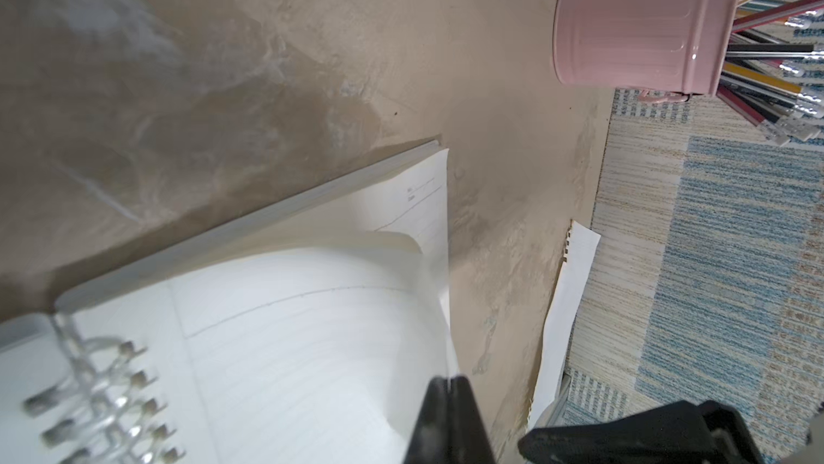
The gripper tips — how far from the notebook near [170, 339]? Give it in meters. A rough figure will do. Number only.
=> 0.08
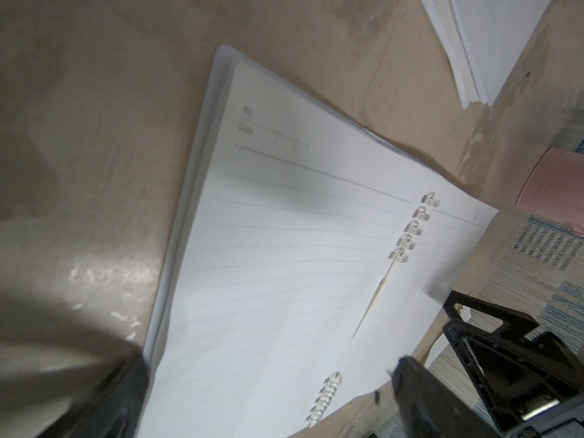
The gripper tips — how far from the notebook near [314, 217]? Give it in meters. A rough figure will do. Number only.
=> 0.06
